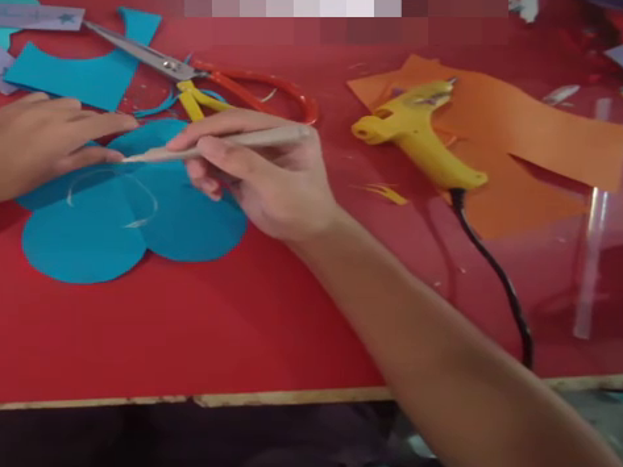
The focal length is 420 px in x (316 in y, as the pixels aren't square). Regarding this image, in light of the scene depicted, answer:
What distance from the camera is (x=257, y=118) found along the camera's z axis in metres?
0.262

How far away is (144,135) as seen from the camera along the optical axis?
0.330 m

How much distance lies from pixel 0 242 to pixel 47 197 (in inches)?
2.32

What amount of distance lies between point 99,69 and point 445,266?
351 mm

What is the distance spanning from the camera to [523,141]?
49.7cm

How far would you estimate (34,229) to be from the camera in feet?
0.870

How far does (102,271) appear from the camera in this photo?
28.2 centimetres

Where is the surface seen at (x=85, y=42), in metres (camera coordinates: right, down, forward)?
(-0.177, -0.228, 0.321)

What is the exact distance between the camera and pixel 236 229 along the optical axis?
0.343m

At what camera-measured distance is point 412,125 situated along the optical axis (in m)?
0.427

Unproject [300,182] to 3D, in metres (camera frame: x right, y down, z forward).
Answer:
(-0.004, -0.038, 0.272)

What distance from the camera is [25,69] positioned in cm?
28.3

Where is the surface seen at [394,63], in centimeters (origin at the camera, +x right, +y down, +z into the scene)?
(7.5, -21.3, 47.1)

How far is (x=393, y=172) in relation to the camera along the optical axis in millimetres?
434
